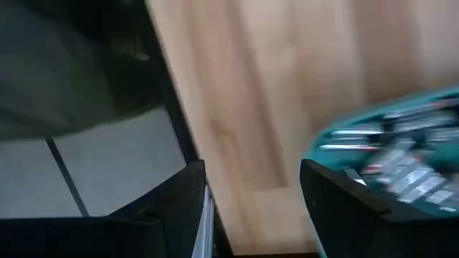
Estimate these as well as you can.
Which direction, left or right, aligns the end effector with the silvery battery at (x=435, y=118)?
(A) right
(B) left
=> (A)
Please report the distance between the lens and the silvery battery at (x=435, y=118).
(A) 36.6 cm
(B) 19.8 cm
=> (B)
